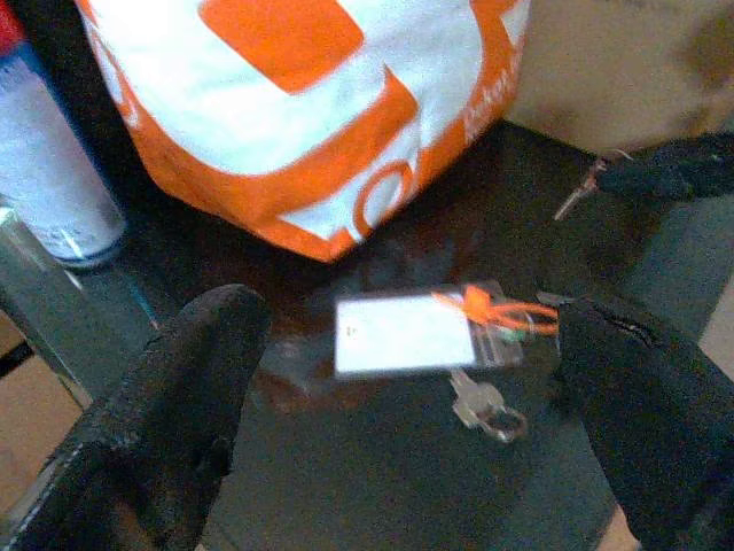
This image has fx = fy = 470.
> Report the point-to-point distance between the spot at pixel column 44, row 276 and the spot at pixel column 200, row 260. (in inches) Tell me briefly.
Around 4.6 inches, point to point.
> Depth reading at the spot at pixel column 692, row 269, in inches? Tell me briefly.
Estimated at 13.1 inches.
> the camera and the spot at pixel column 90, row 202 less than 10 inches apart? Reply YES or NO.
NO
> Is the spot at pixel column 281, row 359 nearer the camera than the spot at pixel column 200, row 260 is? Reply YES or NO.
YES
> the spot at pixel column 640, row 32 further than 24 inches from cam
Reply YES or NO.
NO
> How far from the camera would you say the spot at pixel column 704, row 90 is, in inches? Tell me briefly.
13.1 inches or so.
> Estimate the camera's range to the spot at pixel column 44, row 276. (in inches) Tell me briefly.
The spot at pixel column 44, row 276 sits about 13.7 inches away.
